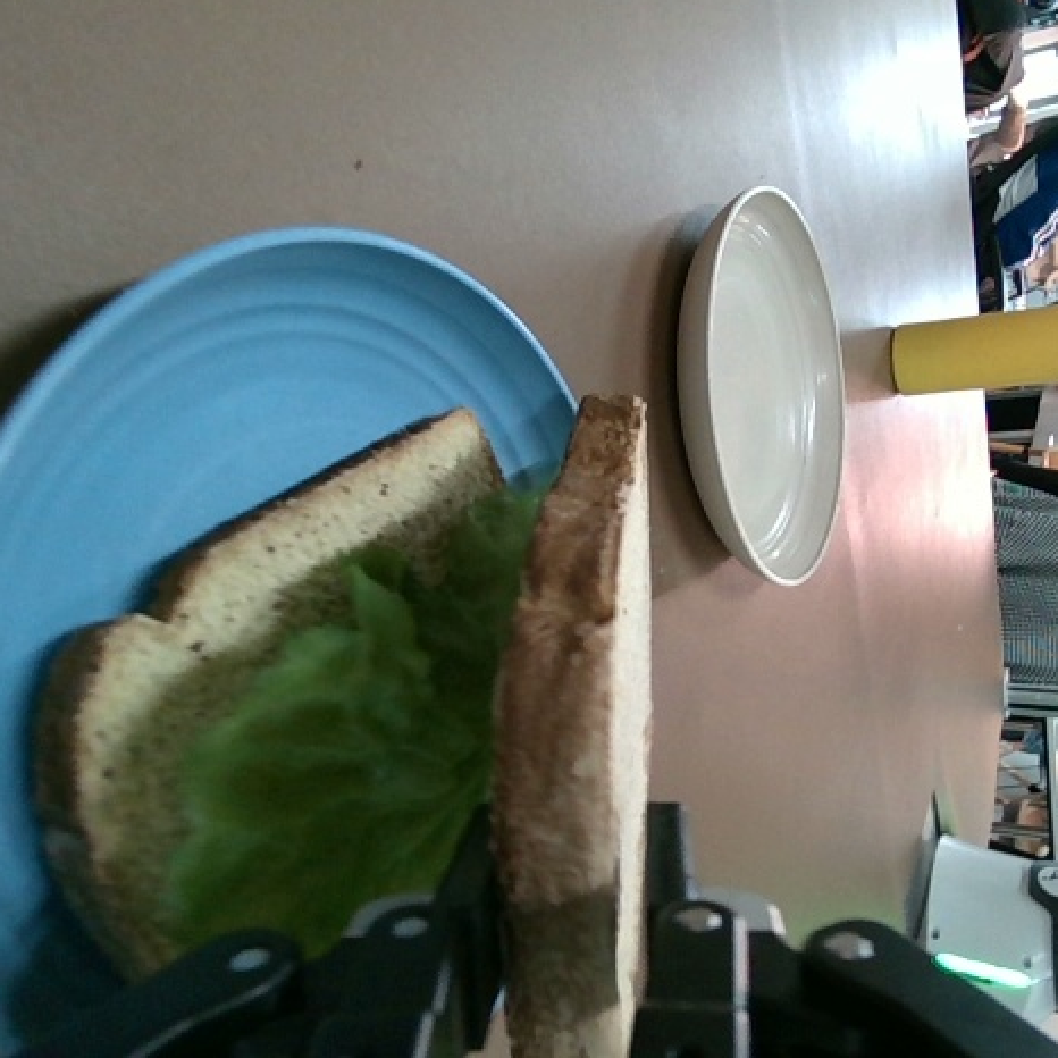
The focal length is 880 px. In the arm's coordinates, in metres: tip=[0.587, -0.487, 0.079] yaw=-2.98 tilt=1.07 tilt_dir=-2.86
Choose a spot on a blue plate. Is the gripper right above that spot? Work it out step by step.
Blue plate: pixel (280, 348)
Where the gripper would land: (406, 822)
Offset right in the image ≈ -0.002 m
Offset up in the image ≈ 0.105 m
Image right, in the arm's axes = (cos(yaw), sin(yaw)) = (cos(-2.98), sin(-2.98)) = (-0.987, -0.161)
Image up, in the arm's axes = (-sin(yaw), cos(yaw)) = (0.161, -0.987)
Move = offset right · image right + offset up · image up = -0.002 · (-0.987, -0.161) + 0.105 · (0.161, -0.987) = (0.019, -0.103) m
Goal = tip + move = (0.587, -0.487) + (0.019, -0.103) = (0.606, -0.590) m
Length of the move = √(0.019² + (-0.103)²) = 0.105 m
Lined up (within 0.02 m)? 0.105 ≥ 0.02, so no
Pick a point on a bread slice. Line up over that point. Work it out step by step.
Bread slice: pixel (139, 682)
Where the gripper would land: (406, 822)
Offset right in the image ≈ -0.042 m
Offset up in the image ≈ 0.035 m
Image right, in the arm's axes = (cos(yaw), sin(yaw)) = (cos(-2.98), sin(-2.98)) = (-0.987, -0.161)
Image up, in the arm's axes = (-sin(yaw), cos(yaw)) = (0.161, -0.987)
Move = offset right · image right + offset up · image up = -0.042 · (-0.987, -0.161) + 0.035 · (0.161, -0.987) = (0.047, -0.028) m
Goal = tip + move = (0.587, -0.487) + (0.047, -0.028) = (0.634, -0.515) m
Length of the move = √(0.047² + (-0.028)²) = 0.055 m
Lined up before moving (within 0.02 m)? 0.055 ≥ 0.02, so no
